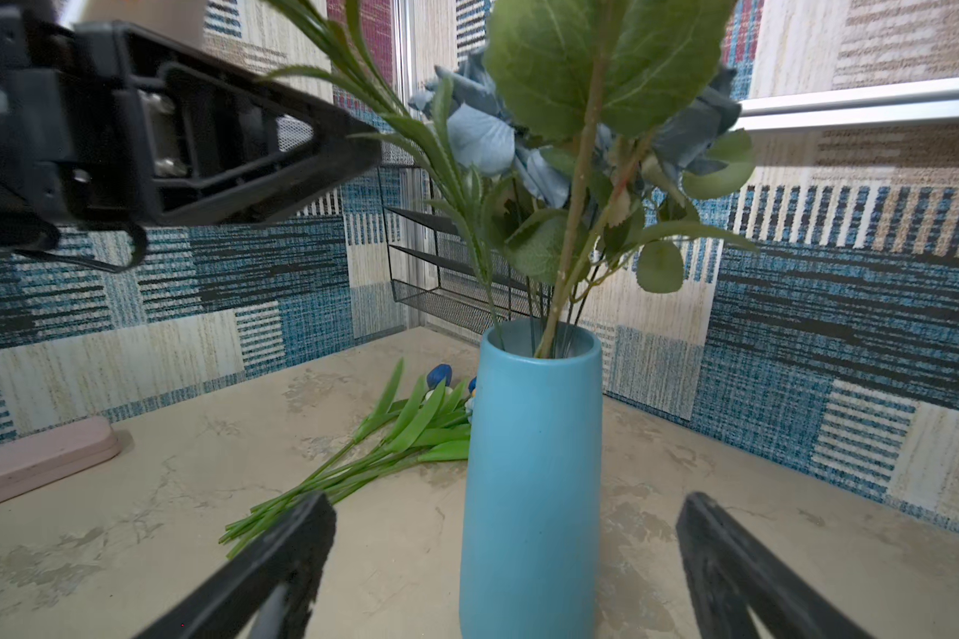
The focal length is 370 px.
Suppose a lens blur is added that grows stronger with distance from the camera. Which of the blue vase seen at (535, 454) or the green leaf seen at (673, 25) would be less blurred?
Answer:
the green leaf
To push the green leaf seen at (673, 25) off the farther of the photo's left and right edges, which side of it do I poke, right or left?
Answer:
right
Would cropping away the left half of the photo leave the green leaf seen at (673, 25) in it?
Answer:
yes
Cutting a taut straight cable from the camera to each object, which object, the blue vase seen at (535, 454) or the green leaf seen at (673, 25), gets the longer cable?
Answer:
the blue vase
